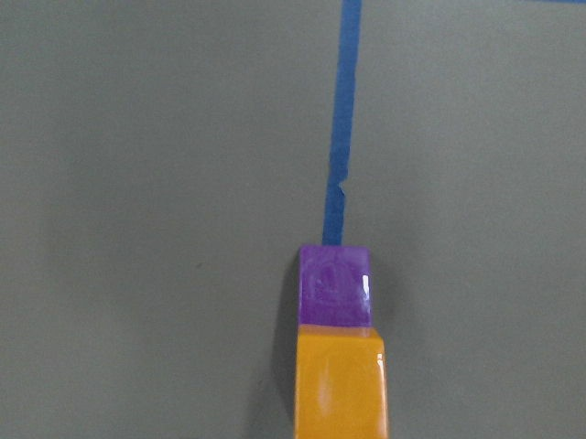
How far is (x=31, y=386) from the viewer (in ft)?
0.709

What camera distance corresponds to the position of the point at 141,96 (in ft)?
0.715

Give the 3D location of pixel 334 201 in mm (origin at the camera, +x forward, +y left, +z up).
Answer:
(212, -20, 8)

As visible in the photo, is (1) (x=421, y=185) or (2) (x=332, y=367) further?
(1) (x=421, y=185)

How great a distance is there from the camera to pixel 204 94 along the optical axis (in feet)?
0.710

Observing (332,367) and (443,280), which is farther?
(443,280)

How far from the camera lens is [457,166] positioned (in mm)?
210

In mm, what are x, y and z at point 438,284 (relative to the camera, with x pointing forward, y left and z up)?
(208, -71, -33)

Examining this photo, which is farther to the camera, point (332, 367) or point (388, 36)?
point (388, 36)

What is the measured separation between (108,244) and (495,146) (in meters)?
0.201

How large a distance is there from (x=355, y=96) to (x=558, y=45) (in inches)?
4.08

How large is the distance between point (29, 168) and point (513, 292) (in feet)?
0.829

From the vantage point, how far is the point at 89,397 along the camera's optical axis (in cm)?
21.5

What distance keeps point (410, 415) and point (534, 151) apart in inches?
5.65

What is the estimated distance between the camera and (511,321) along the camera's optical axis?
206mm

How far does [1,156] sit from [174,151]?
0.093m

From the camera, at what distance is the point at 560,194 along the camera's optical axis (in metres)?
0.207

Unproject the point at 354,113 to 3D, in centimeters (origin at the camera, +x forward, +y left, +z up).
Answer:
(21.3, -3.0, 5.3)

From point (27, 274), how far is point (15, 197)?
0.041 metres

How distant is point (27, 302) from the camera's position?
8.57 inches

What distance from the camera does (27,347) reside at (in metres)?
0.217
